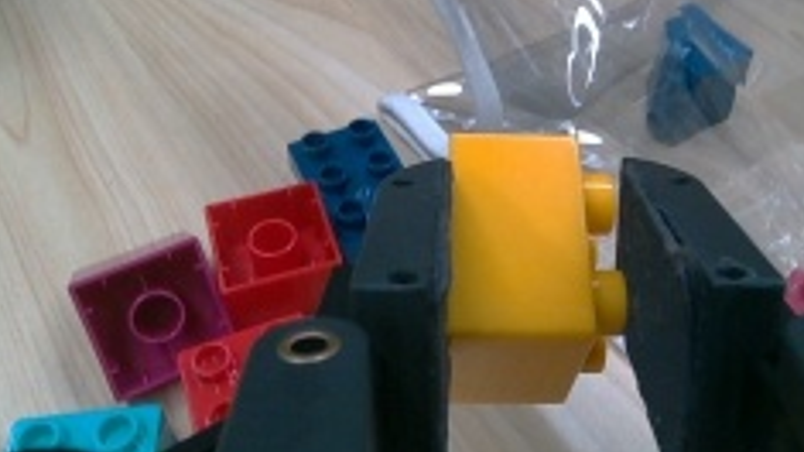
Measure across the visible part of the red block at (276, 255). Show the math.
Real span ≈ 3.1 cm
Edges: (217, 269), (334, 242)
Span in pixels = √((334 − 217)² + (269 − 242)²) = 120 px
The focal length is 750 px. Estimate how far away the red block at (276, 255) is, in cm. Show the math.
Depth = focal length × real span ÷ span in pixels = 750 × 3.1 ÷ 120 = 19.4 cm
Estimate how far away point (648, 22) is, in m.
0.313
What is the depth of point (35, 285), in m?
0.212
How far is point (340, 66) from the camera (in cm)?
29.1
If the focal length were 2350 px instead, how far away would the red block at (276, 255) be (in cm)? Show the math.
Depth = focal length × real span ÷ span in pixels = 2350 × 3.1 ÷ 120 = 60.7 cm
